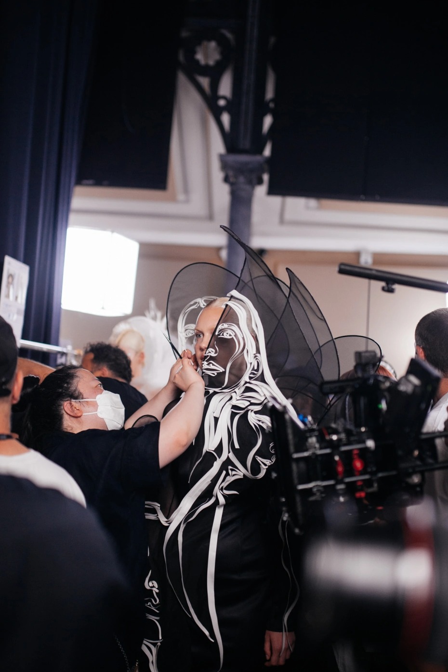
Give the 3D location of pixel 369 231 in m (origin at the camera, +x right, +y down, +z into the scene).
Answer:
(1.59, -1.15, 6.46)

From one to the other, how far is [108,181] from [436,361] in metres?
2.97

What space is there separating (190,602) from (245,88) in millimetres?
3793

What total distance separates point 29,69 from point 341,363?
2.06 metres

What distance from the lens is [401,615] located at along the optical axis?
1.13 meters

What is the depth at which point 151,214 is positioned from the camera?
665 cm

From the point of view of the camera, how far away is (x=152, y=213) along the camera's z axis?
6.64 metres

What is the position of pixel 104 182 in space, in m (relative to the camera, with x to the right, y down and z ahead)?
(-0.82, -1.05, 4.02)

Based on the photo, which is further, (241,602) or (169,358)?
(169,358)

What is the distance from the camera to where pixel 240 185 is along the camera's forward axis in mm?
4419

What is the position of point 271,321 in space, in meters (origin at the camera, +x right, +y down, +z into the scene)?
(0.12, -0.04, 1.47)

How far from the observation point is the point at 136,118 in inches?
159

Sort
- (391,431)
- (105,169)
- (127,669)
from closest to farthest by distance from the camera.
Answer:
1. (391,431)
2. (127,669)
3. (105,169)

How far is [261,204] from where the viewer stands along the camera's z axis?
6413 mm

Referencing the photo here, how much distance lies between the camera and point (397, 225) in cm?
644

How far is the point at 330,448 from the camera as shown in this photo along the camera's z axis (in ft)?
3.38

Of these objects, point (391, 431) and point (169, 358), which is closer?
point (391, 431)

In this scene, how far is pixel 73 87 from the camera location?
3284mm

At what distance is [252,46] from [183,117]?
1653 millimetres

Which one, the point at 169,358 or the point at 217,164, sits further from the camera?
the point at 217,164

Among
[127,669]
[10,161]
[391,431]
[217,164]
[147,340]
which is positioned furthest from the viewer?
[217,164]

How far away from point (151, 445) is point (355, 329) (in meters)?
5.49

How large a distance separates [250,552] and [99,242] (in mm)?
2398
